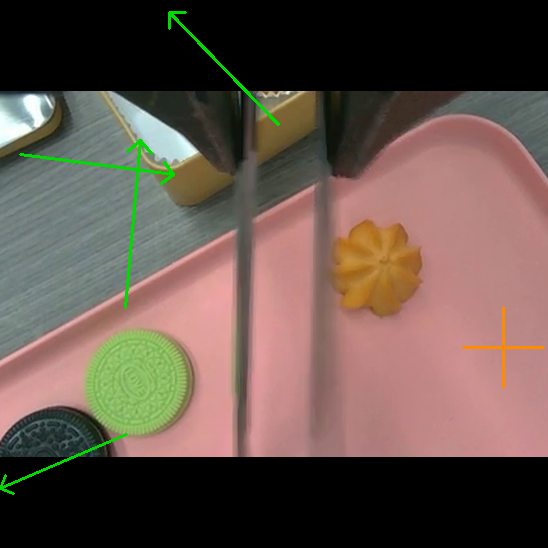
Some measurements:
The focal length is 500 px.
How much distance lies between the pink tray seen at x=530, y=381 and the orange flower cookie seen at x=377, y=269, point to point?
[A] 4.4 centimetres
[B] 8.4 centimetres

[B] 8.4 centimetres

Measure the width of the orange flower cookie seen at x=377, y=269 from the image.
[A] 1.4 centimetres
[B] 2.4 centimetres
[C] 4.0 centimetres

[C] 4.0 centimetres

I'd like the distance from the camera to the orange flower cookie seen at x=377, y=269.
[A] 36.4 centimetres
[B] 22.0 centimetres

[B] 22.0 centimetres

